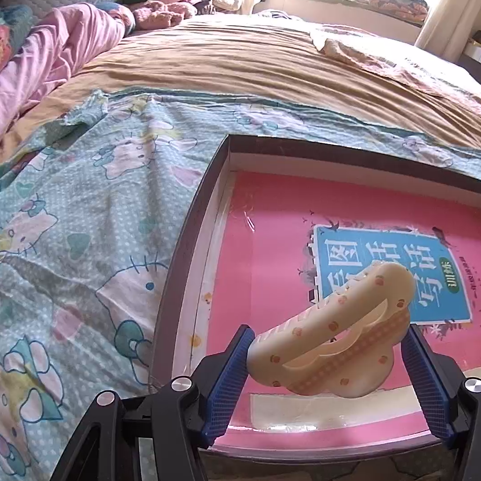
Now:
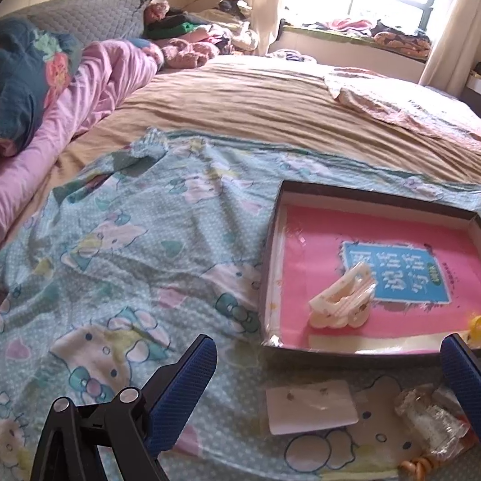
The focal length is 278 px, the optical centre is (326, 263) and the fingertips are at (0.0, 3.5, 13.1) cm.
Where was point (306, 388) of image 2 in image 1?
out of view
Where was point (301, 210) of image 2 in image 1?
[255, 178]
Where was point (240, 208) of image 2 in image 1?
[168, 179]
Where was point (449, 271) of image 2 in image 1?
[468, 269]
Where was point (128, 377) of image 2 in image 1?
[25, 442]
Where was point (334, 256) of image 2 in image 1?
[300, 249]
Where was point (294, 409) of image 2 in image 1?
out of view
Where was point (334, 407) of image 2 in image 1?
out of view
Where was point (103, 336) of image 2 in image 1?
[0, 379]
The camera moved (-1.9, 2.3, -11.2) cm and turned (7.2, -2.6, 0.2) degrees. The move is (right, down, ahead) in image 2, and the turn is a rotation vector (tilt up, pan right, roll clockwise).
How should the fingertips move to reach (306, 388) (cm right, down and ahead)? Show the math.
In image 1: out of view, so can't triangulate
Estimated depth ≈ 19.5 cm
Right of the camera ≈ -1.5 cm
Down from the camera ≈ 9.5 cm
Offset = (right, down, depth) - fingertips = (-1.5, 9.5, 19.5) - (0.0, 3.5, 13.1) = (-1.5, 6.0, 6.4) cm
Between the fingers? no
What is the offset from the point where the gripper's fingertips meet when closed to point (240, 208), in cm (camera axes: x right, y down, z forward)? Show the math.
In image 1: (168, 179)
Lens distortion: too large to triangulate
Estimated depth ≈ 32.2 cm
Right of the camera ≈ -10.4 cm
Down from the camera ≈ -6.7 cm
Offset = (right, down, depth) - fingertips = (-10.4, -6.7, 32.2) - (0.0, 3.5, 13.1) = (-10.4, -10.2, 19.1) cm
Between the fingers? no
